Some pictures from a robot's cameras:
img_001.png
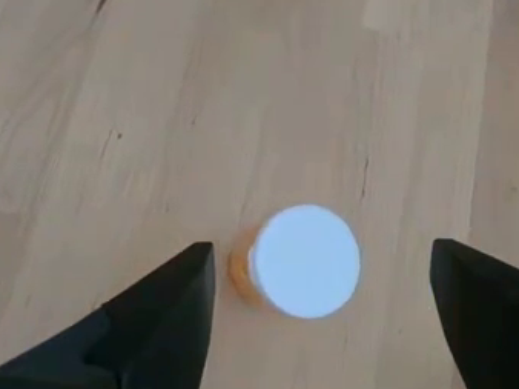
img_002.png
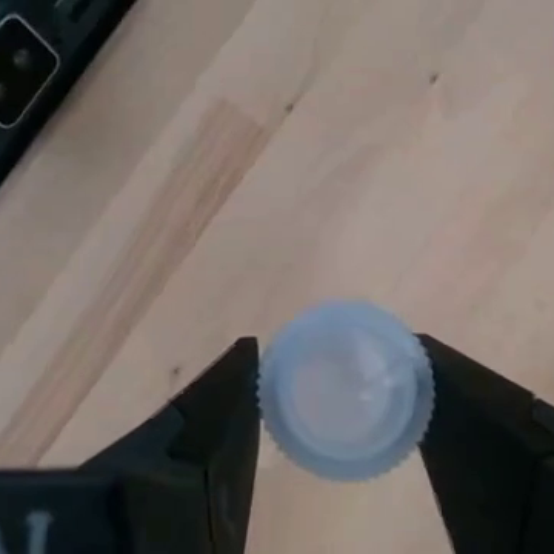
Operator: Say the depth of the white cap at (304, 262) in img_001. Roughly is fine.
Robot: Roughly 20 centimeters.
